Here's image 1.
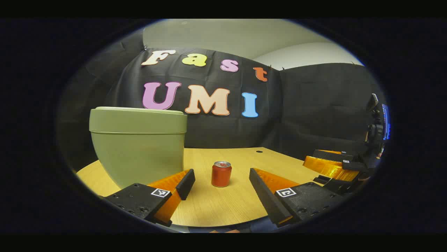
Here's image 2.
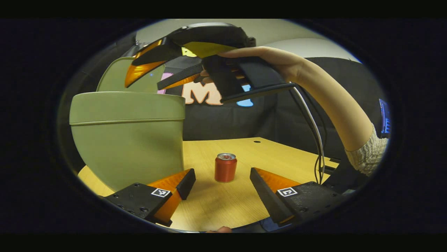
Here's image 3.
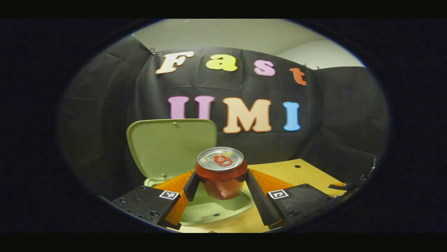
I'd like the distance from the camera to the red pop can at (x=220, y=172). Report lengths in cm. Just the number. 11.2
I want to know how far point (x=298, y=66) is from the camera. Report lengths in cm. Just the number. 72.5
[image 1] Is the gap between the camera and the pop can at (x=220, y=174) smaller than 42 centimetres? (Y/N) Y
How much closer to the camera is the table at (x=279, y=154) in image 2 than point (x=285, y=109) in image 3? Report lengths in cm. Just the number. 16.5
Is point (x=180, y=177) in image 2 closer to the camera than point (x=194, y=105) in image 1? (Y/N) Y
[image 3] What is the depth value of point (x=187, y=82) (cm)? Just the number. 69.9
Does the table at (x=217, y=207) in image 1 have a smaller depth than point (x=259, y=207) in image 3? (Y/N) N
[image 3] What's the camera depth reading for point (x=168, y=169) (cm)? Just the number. 26.1
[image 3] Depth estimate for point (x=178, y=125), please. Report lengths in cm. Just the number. 23.8
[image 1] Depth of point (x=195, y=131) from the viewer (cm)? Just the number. 83.6
